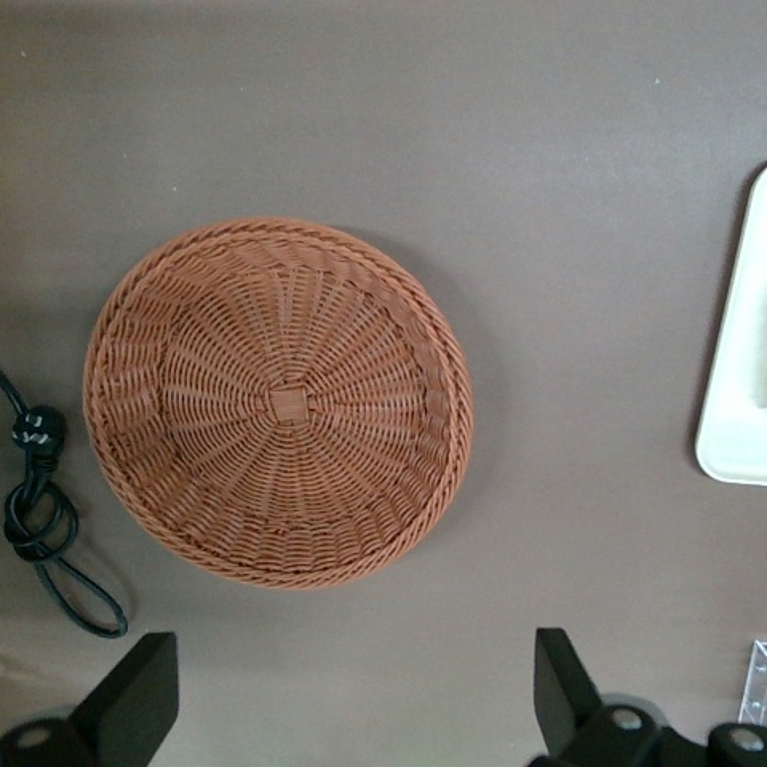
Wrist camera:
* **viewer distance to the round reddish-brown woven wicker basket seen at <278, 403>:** 50.1 cm.
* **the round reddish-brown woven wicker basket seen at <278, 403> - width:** 28.7 cm.
